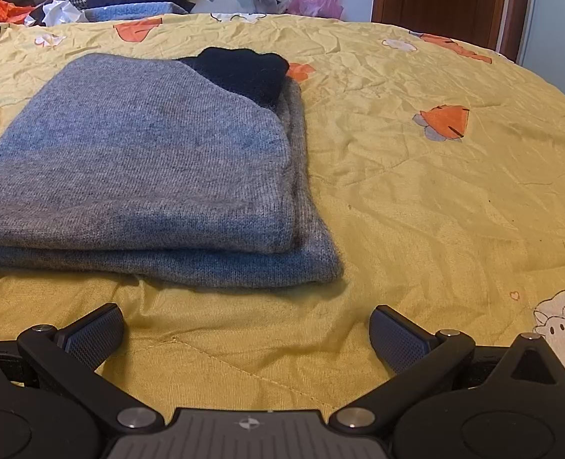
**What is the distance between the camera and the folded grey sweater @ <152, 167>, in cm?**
18.9 centimeters

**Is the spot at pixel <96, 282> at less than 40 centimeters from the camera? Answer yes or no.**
yes

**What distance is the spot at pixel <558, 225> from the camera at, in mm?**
201 millimeters

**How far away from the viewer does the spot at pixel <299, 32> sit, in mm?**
521 millimeters

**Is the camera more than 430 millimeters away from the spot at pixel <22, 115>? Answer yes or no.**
no

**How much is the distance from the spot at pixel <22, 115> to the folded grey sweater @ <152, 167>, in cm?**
11.5 centimeters

